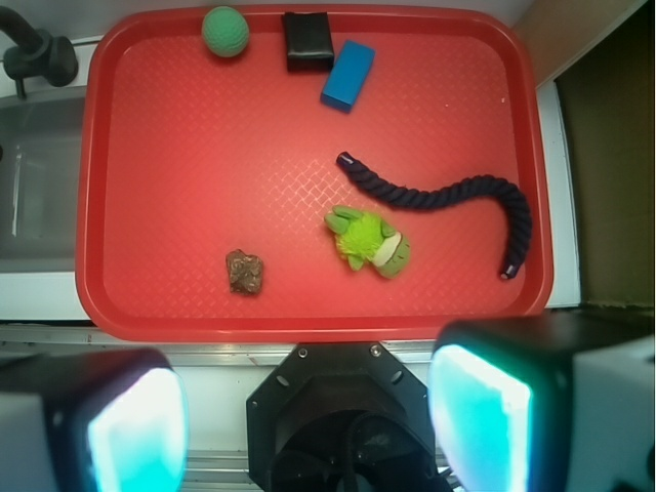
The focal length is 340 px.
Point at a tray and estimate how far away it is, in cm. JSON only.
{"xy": [183, 154], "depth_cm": 29.6}
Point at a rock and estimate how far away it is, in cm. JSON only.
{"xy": [244, 270], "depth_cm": 26.9}
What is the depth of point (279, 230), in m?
0.292
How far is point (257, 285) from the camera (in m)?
0.272
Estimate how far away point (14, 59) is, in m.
0.268
